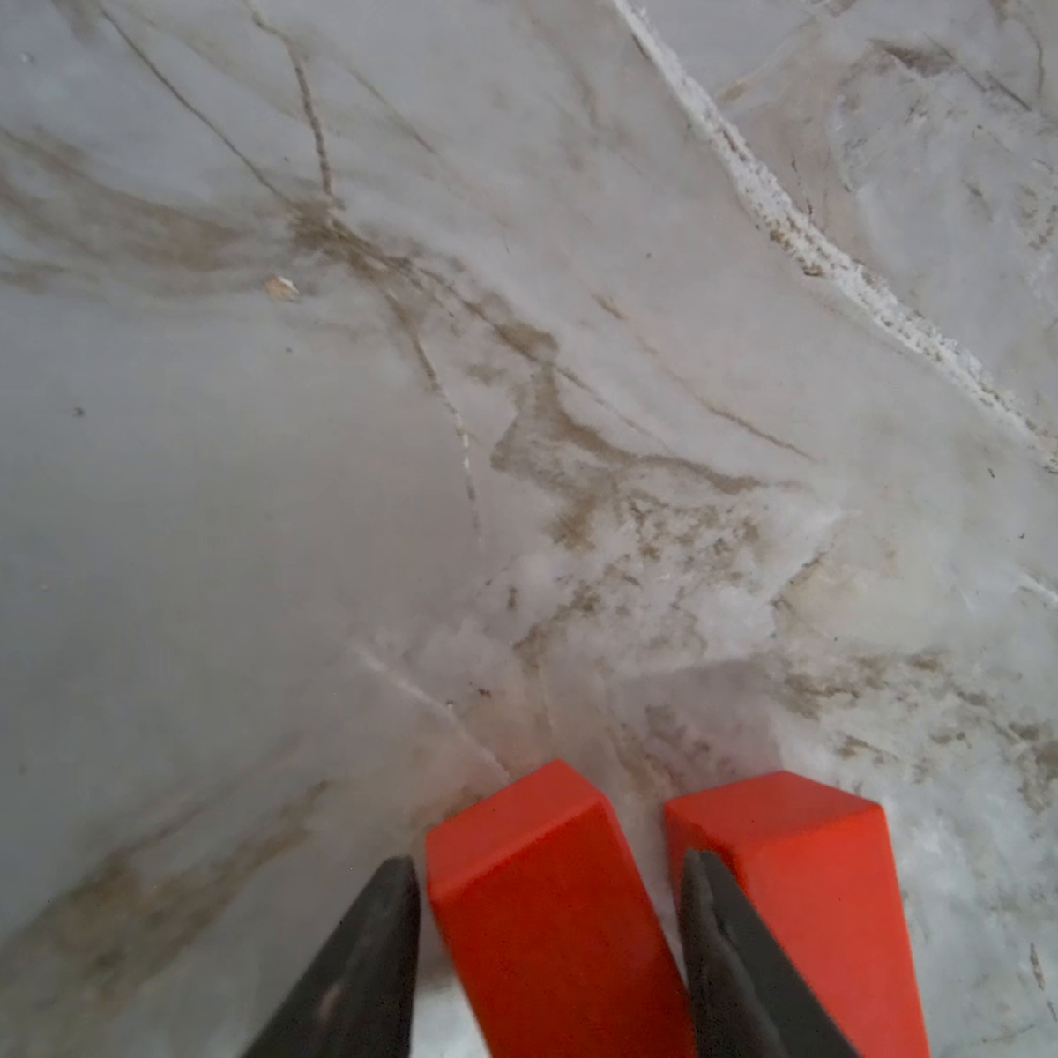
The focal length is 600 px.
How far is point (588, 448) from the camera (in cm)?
12.8
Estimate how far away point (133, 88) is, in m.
0.12
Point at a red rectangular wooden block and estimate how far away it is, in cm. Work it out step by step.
Pixel: (539, 897)
Edges: (459, 975), (648, 898)
Apparent size = √((648 − 459)² + (975 − 898)²) = 204 px
Actual size ≈ 2.8 cm
Depth = focal length × actual size / apparent size = 600 × 2.8 / 204 = 8.2 cm
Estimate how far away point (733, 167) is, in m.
0.15
